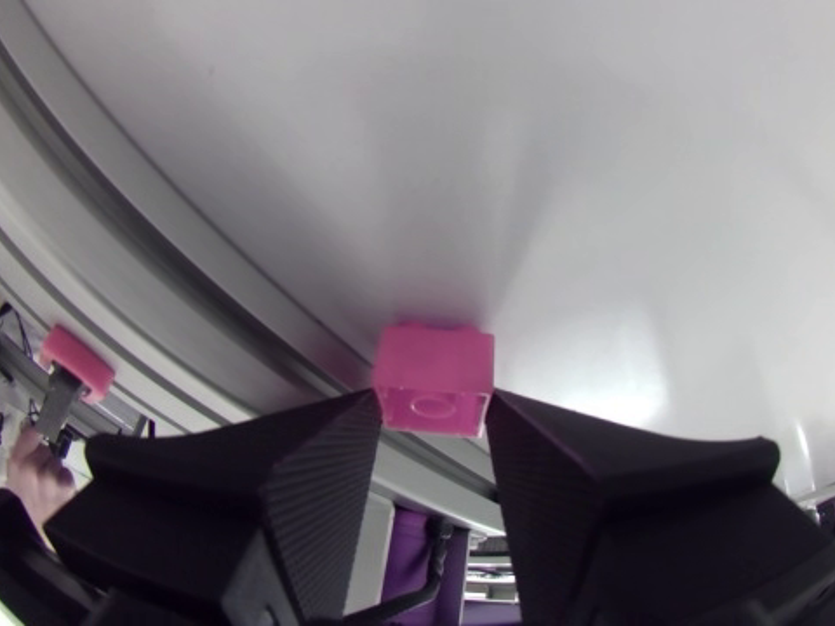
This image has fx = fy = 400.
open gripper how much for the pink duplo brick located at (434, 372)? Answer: Approximately 29 mm
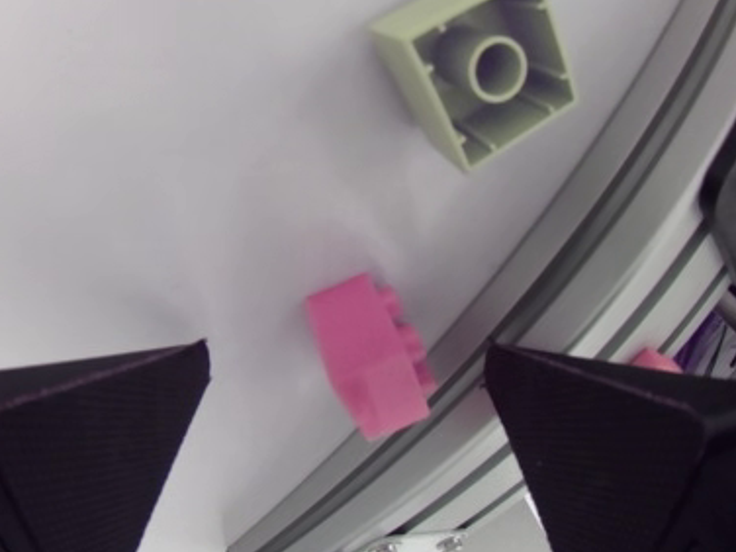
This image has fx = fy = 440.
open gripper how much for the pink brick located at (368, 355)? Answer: Approximately 24 mm
